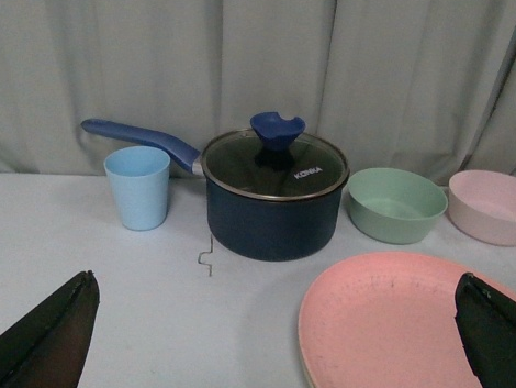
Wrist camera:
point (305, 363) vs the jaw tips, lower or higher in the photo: lower
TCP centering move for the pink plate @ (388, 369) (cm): right by 12.6, then down by 25.0
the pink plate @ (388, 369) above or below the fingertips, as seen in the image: below
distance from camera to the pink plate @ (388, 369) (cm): 36.7
